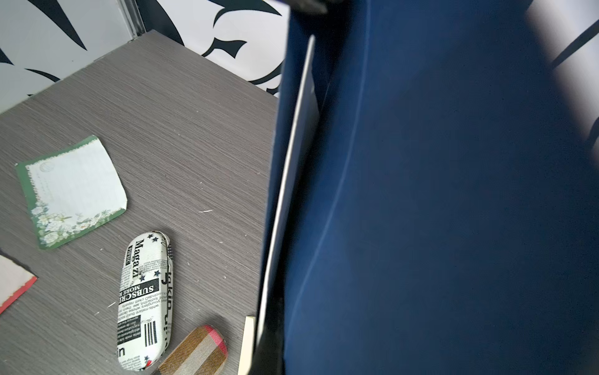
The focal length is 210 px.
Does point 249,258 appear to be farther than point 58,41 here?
No

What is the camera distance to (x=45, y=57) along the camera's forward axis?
18.32 inches

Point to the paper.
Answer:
(309, 91)

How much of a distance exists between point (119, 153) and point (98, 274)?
207 millimetres

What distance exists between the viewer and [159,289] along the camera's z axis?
28.0cm

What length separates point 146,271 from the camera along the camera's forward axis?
0.29m

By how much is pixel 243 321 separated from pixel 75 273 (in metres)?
0.25

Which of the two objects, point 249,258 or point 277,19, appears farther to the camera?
point 277,19

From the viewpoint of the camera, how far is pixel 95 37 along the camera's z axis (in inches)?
20.62

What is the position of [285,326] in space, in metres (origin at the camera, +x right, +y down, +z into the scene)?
(-0.001, 0.038, 0.063)

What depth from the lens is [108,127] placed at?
1.381ft

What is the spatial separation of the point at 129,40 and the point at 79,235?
0.54 metres

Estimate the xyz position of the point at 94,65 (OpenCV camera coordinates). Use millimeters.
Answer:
(-454, -271, 491)

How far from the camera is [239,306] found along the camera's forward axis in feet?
1.05

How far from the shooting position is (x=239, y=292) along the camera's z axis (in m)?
0.33

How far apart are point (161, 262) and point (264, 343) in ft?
0.97

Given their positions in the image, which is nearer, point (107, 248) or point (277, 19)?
point (107, 248)

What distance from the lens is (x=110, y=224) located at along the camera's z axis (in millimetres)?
341
